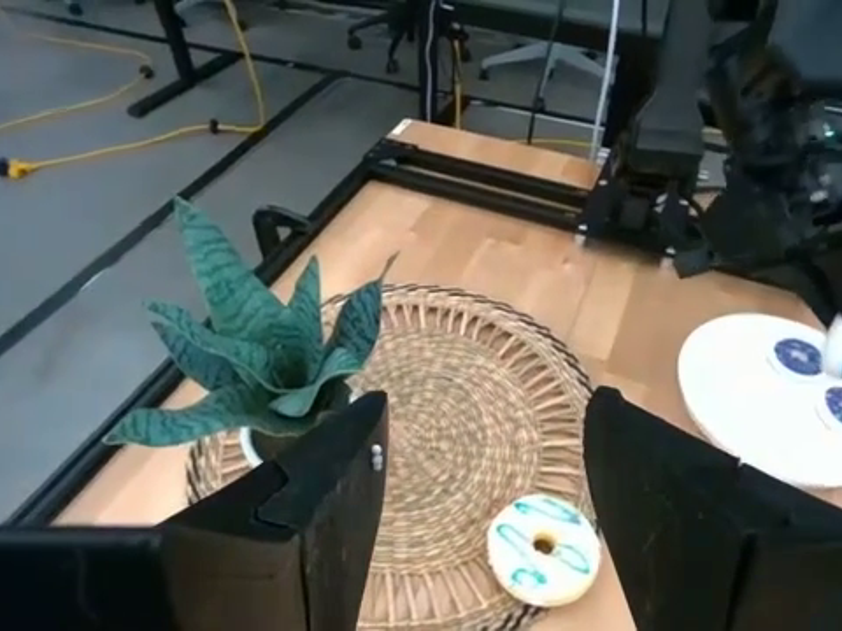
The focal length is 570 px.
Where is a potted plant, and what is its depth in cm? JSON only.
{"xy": [269, 368], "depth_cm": 38.3}
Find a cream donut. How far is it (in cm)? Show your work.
Pixel: (542, 542)
Endpoints: (503, 510), (584, 592)
Apparent span = √((584 − 503)² + (592 − 510)²) = 115 px
Physical span ≈ 8.1 cm
Distance from the camera = focal length × physical span / apparent span = 570 × 8.1 / 115 = 40.1 cm
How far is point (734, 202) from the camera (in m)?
0.328
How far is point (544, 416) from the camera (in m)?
0.535
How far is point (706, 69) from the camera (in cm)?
37.2
